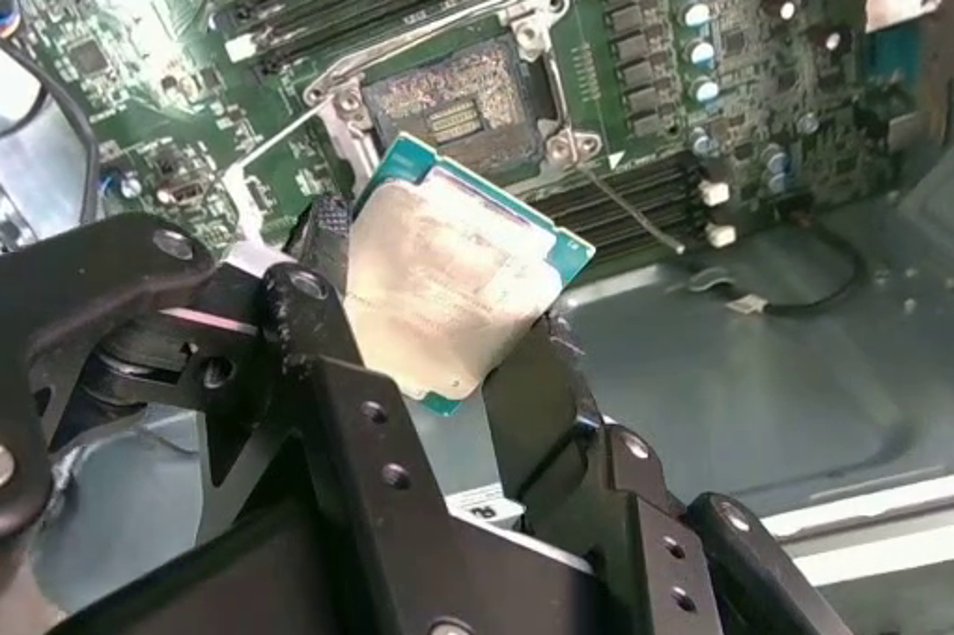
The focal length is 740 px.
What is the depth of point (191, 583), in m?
0.064
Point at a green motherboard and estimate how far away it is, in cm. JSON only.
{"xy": [637, 43], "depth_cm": 26.6}
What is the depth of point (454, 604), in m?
0.067
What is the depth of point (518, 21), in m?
0.262
